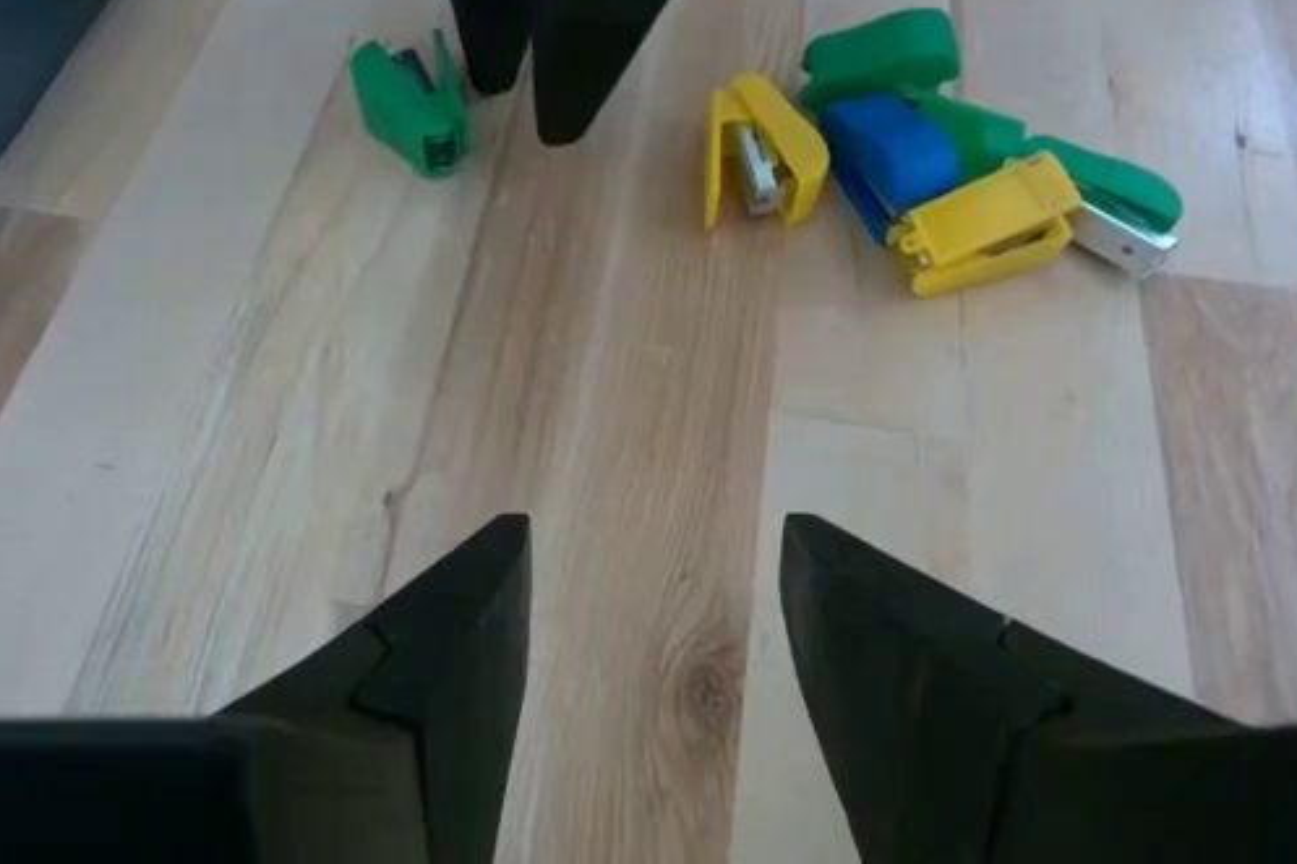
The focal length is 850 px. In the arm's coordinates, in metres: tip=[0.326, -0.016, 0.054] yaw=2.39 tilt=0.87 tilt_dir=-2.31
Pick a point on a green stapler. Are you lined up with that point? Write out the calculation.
Green stapler: at (411, 103)
Where the gripper would land if lowered straight down: (642, 664)
Offset right in the image ≈ -0.056 m
Offset up in the image ≈ 0.138 m
Image right, in the arm's axes = (cos(yaw), sin(yaw)) = (cos(2.39), sin(2.39)) = (-0.731, 0.683)
Image up, in the arm's axes = (-sin(yaw), cos(yaw)) = (-0.683, -0.731)
Move = offset right × image right + offset up × image up = -0.056 × (-0.731, 0.683) + 0.138 × (-0.683, -0.731) = (-0.053, -0.139) m
New position = tip + move = (0.326, -0.016) + (-0.053, -0.139) = (0.273, -0.155) m
Length of the move = √((-0.053)² + (-0.139)²) = 0.149 m
Lined up (within 0.02 m)? 0.149 ≥ 0.02, so no
